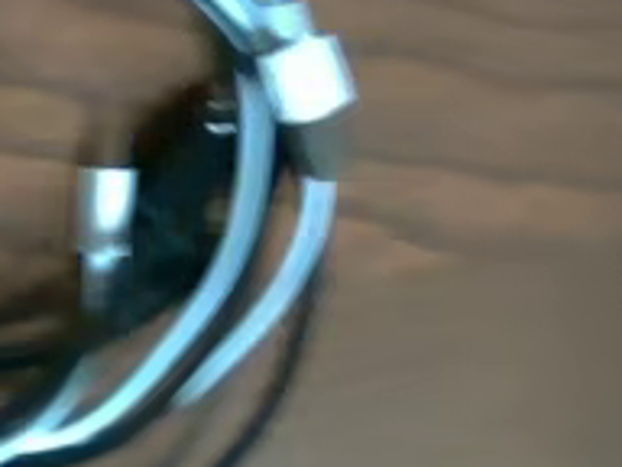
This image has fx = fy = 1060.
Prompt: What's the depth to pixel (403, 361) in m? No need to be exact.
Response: 0.29 metres

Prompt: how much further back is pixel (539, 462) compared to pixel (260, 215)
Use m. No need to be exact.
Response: 0.13 metres

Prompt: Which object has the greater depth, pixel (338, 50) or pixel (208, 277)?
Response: pixel (338, 50)

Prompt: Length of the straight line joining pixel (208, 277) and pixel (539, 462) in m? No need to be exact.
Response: 0.18 metres

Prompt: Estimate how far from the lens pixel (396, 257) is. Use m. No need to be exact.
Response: 0.28 metres

